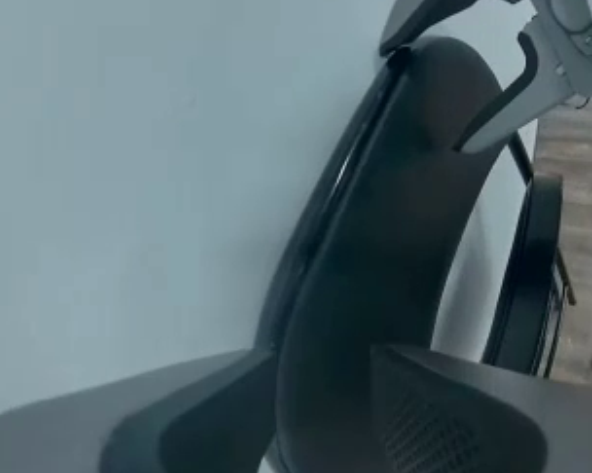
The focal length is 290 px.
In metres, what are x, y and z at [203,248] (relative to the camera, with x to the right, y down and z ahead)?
(-0.051, 0.007, 0.161)

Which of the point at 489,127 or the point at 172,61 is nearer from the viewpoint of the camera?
the point at 172,61

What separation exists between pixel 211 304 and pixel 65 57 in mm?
145

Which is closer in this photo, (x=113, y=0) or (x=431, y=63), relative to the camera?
(x=113, y=0)

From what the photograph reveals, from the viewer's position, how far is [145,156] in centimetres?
13.4

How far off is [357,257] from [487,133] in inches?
4.88

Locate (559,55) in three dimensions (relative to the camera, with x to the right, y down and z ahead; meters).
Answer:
(0.144, -0.097, 0.107)

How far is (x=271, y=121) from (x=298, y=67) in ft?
0.143

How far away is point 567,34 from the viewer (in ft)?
0.320

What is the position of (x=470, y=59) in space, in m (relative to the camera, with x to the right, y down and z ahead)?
(0.143, -0.145, 0.193)

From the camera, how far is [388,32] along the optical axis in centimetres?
17.6

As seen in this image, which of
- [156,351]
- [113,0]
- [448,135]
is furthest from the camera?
[448,135]

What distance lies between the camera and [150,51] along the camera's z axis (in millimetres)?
121

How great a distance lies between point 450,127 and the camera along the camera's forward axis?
18.5 cm

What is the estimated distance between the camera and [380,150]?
15.4 cm

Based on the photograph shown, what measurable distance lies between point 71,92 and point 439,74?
0.218 metres

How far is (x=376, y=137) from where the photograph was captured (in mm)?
152

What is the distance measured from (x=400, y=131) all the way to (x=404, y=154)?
1.4 centimetres

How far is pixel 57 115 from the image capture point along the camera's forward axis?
0.104m

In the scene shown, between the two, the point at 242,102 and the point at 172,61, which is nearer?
the point at 172,61

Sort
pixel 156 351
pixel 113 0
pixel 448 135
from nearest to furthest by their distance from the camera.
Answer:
1. pixel 113 0
2. pixel 156 351
3. pixel 448 135

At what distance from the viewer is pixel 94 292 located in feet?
0.431

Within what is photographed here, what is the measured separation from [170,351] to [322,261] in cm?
9.9
